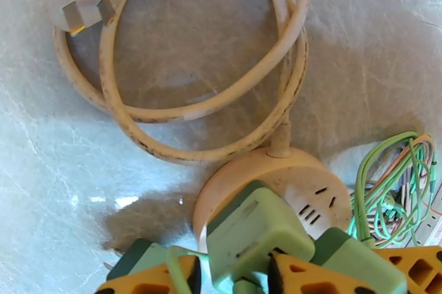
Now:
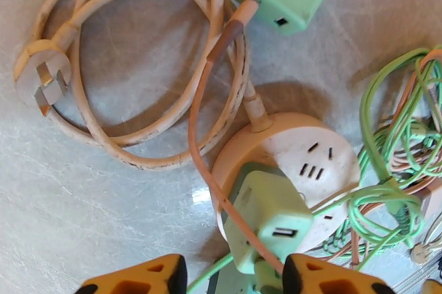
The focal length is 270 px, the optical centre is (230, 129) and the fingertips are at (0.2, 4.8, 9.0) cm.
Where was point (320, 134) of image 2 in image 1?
[331, 181]
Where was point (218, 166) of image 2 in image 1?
[220, 177]
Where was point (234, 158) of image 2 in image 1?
[249, 176]
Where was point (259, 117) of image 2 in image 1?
[283, 143]
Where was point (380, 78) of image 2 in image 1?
[383, 146]
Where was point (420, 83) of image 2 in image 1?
[405, 160]
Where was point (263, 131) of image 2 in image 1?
[281, 158]
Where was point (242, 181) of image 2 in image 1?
[247, 196]
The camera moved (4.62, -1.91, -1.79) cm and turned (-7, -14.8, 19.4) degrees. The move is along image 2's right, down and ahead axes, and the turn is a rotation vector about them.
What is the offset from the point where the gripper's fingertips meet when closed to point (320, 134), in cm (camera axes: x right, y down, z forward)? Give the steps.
In image 1: (331, 181)
Lens distortion: small
Corrected for the turn = (331, 181) rotated by (7, 14.8, -19.4) degrees = (427, 99)
Shift in x = 427 − 320 = 107 px
Pixels from centre = 427 − 230 = 197 px
Depth = (focal length × move right − pixels from centre × move ahead) ÷ shift = (270 × 4.62 − 197 × (-1.79)) ÷ 107 = (1247.4 − (-352.63)) ÷ 107 = 1600.03 ÷ 107 = 15.0 cm
Right of the camera ≈ 5.2 cm
Down from the camera ≈ 0.3 cm
Offset = (right, down, depth) − fingertips = (5.2, 0.3, 15.0) − (0.2, 4.8, 9.0) = (5.0, -4.5, 6.0) cm
Between the fingers? no
